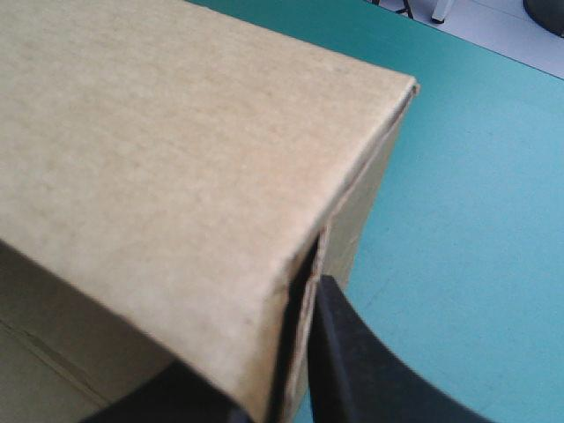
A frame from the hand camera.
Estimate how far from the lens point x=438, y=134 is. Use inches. about 14.2 in
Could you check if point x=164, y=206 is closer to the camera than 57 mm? no
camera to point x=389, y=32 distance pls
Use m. about 0.444 m
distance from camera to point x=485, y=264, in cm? about 29.2 cm
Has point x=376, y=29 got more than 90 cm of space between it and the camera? no
